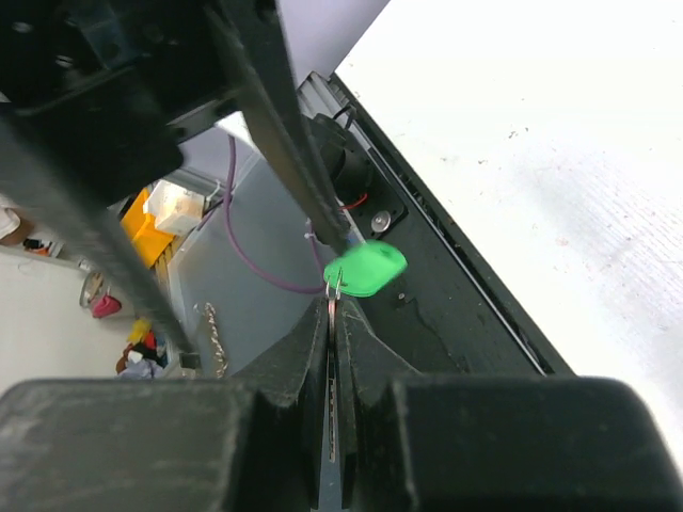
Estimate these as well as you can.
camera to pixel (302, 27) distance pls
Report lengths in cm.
about 70.1 centimeters
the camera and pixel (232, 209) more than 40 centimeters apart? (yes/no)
yes
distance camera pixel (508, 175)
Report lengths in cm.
about 45.3 centimeters
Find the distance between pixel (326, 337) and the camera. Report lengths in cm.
about 11.9 centimeters
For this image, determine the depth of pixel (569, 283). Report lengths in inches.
about 15.0 inches
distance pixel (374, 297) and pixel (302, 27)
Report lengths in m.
about 0.480 meters
